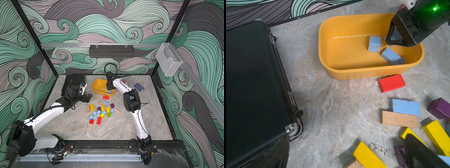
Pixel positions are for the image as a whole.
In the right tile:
[request] How far must you still advance to be level with the blue cube at (374, 43), in cm? A rough figure will do.
[reply] 25 cm
[request] Move the jaws to point at the blue cube at (374, 43): how far each way, in cm? A rough figure will do.
[reply] right 7 cm, up 1 cm
